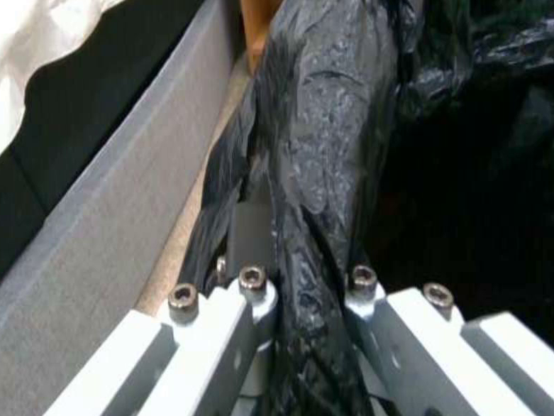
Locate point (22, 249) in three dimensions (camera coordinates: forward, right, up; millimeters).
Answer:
(386, -300, -37)

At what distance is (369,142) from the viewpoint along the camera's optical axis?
0.117 m

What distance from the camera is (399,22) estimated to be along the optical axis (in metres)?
0.132

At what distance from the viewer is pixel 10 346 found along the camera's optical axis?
35.2 centimetres

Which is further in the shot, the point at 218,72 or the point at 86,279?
the point at 218,72

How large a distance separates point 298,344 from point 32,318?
1.337ft

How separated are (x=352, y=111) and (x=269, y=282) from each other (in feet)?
0.163

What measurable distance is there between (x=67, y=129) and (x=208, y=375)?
476 mm

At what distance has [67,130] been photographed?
17.66 inches

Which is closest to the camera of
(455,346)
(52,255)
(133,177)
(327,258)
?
(455,346)

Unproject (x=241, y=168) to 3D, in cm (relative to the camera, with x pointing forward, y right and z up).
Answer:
(15.1, -1.6, 1.3)

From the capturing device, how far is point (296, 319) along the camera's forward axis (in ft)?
0.313

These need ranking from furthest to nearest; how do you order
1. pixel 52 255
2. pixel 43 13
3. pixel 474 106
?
pixel 52 255 → pixel 43 13 → pixel 474 106

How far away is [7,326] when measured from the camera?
1.141ft

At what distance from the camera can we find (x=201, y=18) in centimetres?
82.9

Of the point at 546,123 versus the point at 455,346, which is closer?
the point at 455,346

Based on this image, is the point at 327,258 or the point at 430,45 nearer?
the point at 327,258

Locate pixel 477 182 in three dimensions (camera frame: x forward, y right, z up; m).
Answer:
(0.197, 0.110, 0.011)

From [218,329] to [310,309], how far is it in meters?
0.027

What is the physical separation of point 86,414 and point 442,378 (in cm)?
7.1

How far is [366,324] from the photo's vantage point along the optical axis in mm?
100

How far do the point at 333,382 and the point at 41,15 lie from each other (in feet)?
1.278

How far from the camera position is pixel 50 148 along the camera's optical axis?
1.378 feet
